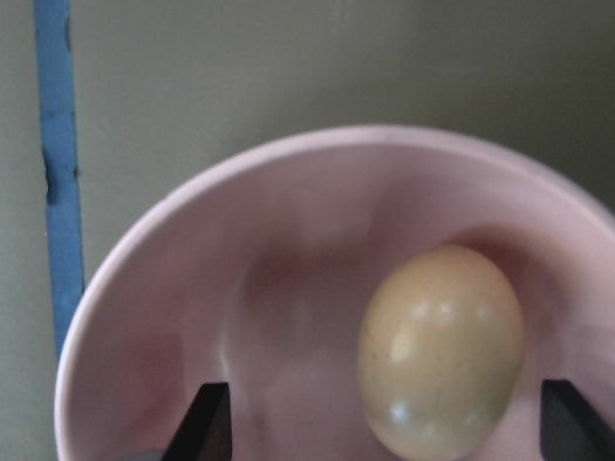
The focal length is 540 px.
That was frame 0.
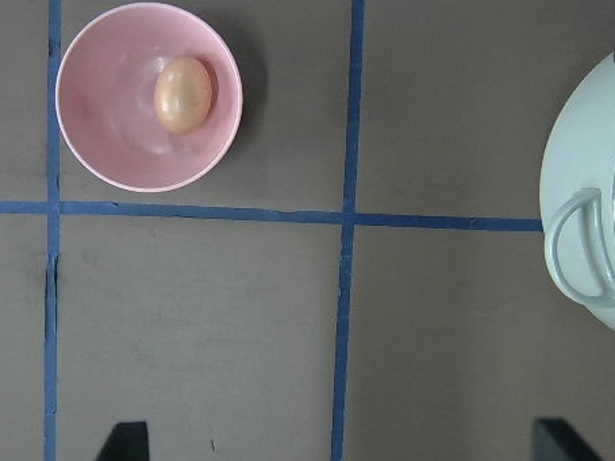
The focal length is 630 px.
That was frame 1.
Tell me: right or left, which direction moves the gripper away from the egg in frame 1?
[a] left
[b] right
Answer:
[b]
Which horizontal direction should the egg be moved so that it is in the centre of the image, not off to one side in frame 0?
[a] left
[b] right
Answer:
[a]
